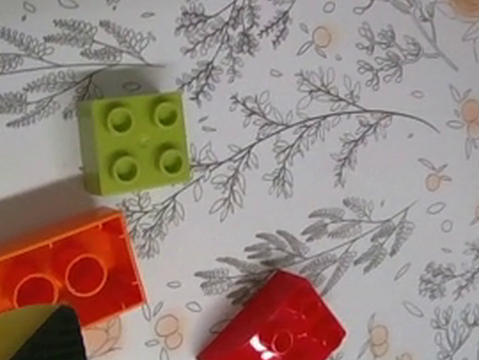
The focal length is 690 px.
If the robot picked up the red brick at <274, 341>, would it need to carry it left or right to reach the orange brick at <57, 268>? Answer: left
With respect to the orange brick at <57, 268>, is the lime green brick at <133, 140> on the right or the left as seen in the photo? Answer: right
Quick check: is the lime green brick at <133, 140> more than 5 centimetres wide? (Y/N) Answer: N.
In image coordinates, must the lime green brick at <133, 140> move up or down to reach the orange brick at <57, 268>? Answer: down
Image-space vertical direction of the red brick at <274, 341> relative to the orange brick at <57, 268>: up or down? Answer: down
